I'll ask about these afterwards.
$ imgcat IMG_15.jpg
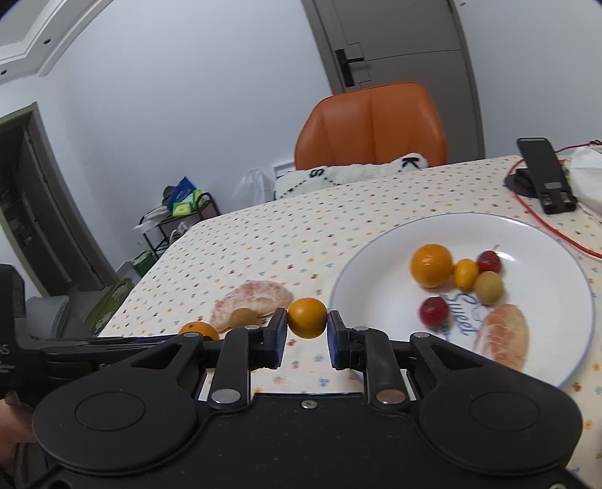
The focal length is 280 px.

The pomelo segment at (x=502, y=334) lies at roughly 5.7 inches from the camera.
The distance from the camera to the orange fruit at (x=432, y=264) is 8.3 inches.
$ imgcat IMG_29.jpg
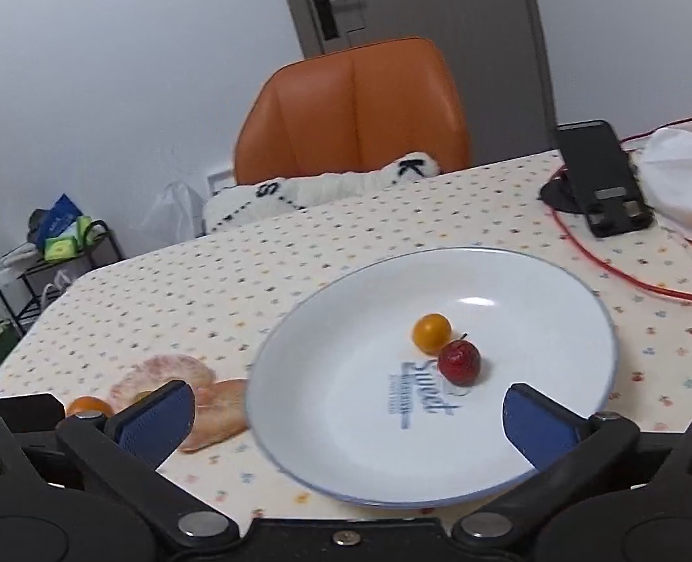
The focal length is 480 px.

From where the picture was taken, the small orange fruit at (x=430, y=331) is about 11.3 inches away.
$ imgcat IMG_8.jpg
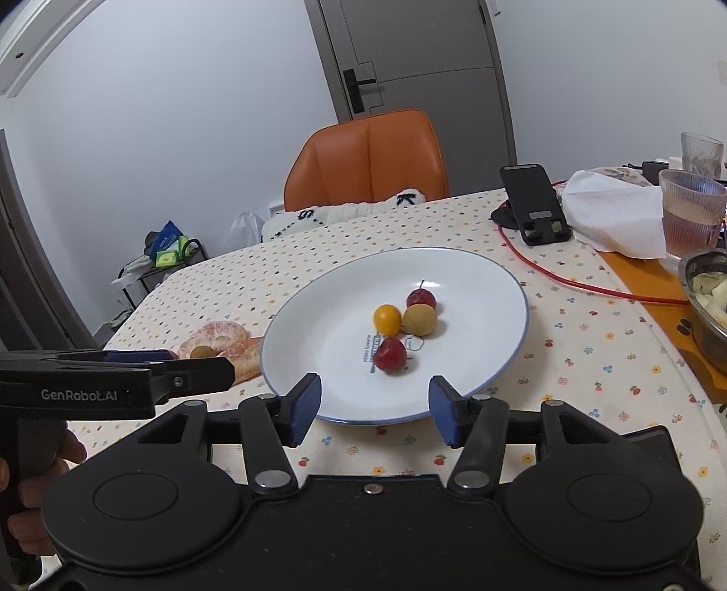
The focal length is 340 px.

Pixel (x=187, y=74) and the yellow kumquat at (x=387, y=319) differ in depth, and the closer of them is the yellow kumquat at (x=387, y=319).
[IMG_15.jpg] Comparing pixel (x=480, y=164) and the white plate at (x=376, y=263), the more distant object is pixel (x=480, y=164).
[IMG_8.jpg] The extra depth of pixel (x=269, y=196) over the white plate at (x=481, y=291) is 57.8 inches.
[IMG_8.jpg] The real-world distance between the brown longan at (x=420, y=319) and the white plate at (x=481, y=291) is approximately 2.3 inches.
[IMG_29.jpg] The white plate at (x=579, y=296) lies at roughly 10.2 inches from the camera.
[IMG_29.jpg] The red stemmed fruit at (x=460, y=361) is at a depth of 10.4 inches.
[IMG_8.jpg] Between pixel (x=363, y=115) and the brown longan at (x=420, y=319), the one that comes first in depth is the brown longan at (x=420, y=319).
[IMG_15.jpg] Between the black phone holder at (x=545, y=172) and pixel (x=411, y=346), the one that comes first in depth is pixel (x=411, y=346).
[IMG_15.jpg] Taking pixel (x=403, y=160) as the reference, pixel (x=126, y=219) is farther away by 58.9 inches.
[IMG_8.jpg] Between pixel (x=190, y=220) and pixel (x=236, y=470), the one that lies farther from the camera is pixel (x=190, y=220).
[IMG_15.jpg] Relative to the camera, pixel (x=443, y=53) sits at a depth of 47.1 inches.
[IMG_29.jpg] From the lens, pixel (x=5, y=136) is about 65.5 inches away.
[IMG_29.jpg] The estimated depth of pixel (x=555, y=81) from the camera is 61.6 inches.
